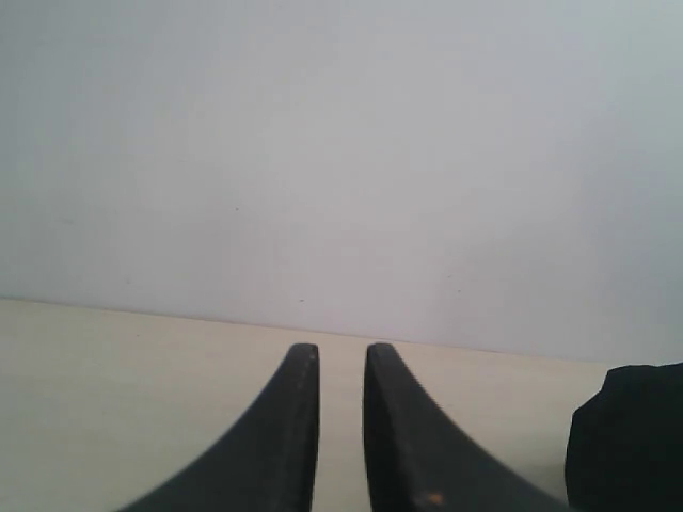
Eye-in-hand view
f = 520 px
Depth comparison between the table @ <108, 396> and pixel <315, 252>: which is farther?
pixel <315, 252>
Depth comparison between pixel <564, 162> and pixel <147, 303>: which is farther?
pixel <147, 303>
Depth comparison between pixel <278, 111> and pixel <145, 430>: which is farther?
pixel <278, 111>
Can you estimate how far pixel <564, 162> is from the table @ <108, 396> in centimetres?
57
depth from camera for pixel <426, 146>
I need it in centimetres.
65
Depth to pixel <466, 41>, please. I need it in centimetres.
61
